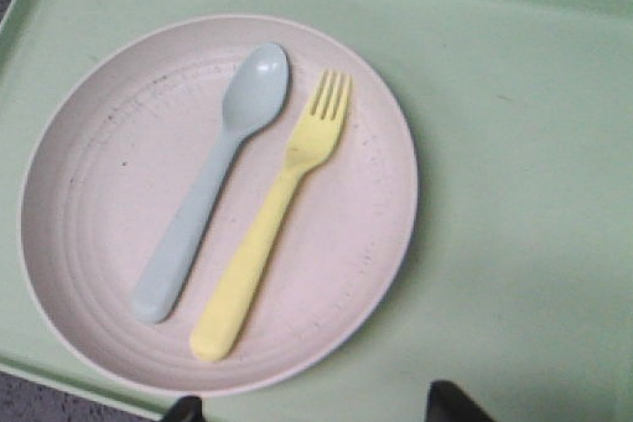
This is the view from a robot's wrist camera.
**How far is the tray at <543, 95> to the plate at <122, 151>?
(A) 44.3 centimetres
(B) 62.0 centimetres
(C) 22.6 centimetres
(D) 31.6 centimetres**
(C)

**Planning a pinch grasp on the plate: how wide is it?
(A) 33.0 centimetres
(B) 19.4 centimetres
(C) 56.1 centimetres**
(B)

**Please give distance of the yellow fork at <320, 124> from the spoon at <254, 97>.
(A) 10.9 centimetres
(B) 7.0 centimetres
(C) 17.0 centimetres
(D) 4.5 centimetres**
(D)

